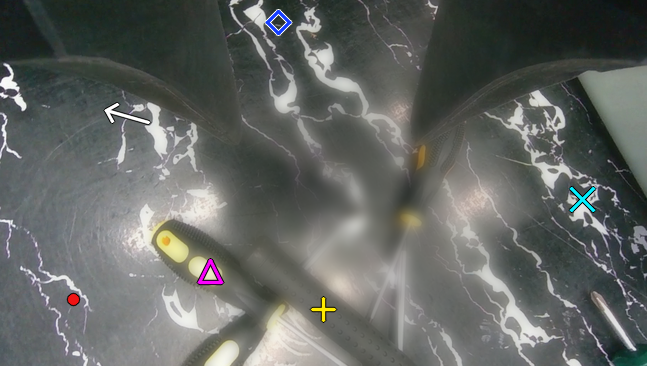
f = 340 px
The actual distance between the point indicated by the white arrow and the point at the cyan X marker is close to 0.35 meters.
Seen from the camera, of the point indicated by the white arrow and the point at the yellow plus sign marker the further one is the point indicated by the white arrow.
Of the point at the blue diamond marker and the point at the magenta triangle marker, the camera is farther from the point at the blue diamond marker.
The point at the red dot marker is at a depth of 0.18 meters.
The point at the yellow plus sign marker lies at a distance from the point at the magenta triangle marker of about 0.06 meters.
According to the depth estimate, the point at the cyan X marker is 0.26 meters from the camera.
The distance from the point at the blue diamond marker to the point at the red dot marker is 0.23 meters.
